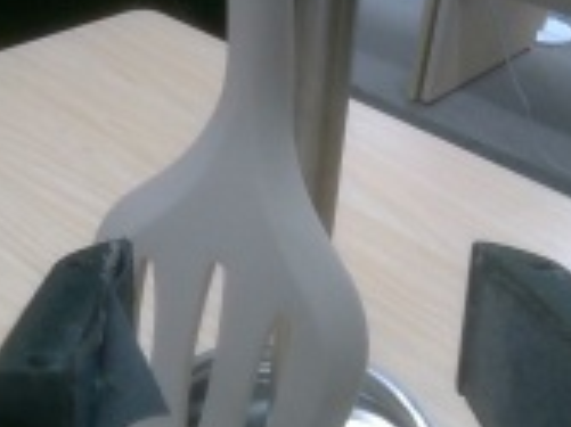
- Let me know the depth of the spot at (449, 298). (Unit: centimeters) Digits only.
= 43.2
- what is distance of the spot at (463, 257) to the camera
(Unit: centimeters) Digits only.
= 46.5
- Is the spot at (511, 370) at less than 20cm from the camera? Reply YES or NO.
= YES
